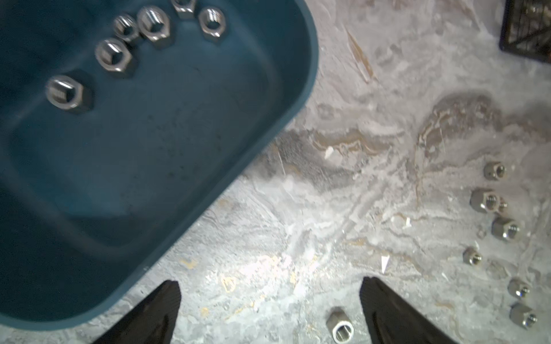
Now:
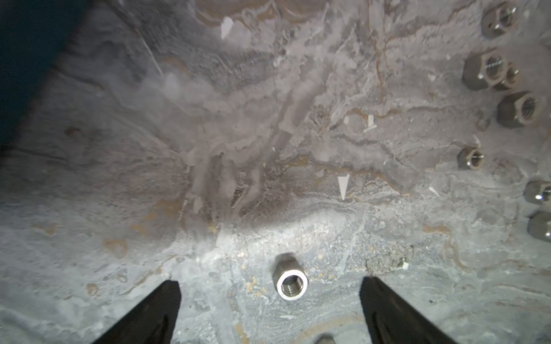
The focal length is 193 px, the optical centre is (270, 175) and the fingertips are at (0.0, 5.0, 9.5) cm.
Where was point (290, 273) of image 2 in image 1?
[344, 322]
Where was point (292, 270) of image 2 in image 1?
[345, 321]
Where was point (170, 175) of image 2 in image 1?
[274, 239]
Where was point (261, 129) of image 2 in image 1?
[338, 217]
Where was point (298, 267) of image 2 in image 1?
[347, 318]
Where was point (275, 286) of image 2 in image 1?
[330, 331]
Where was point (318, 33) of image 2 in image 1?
[383, 162]
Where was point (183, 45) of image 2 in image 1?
[301, 159]
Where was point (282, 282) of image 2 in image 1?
[337, 329]
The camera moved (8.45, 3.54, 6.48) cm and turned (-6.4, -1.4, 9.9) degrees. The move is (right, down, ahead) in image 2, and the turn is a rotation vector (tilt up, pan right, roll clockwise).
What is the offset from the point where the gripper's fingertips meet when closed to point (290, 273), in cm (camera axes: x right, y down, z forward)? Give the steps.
In image 1: (344, 322)
Lens distortion: small
Corrected for the turn = (344, 322) rotated by (6.4, 1.4, -9.9) degrees = (365, 278)
Parallax in x = 365 - 290 = 75 px
Pixels from centre = 365 - 270 = 95 px
Depth = (focal length * move right - pixels from centre * move ahead) / parallax = (193 * 8.45 - 95 * 6.48) / 75 = (1630.85 - 615.6) / 75 = 1015.25 / 75 = 13.5 cm
Right of the camera ≈ 1.4 cm
Down from the camera ≈ 6.4 cm
Offset = (right, down, depth) - fingertips = (1.4, 6.4, 13.5) - (0.0, 5.0, 9.5) = (1.4, 1.4, 4.0) cm
Would closing now pinch that exact spot? no
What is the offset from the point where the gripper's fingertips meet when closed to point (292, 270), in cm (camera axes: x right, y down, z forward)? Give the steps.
In image 1: (345, 321)
Lens distortion: small
Corrected for the turn = (345, 321) rotated by (6.4, 1.4, -9.9) degrees = (366, 277)
Parallax in x = 366 - 292 = 74 px
Pixels from centre = 366 - 270 = 96 px
Depth = (focal length * move right - pixels from centre * move ahead) / parallax = (193 * 8.45 - 96 * 6.48) / 74 = (1630.85 - 622.08) / 74 = 1008.77 / 74 = 13.6 cm
Right of the camera ≈ 1.5 cm
Down from the camera ≈ 6.3 cm
Offset = (right, down, depth) - fingertips = (1.5, 6.3, 13.6) - (0.0, 5.0, 9.5) = (1.5, 1.3, 4.1) cm
Would closing now pinch that exact spot? no
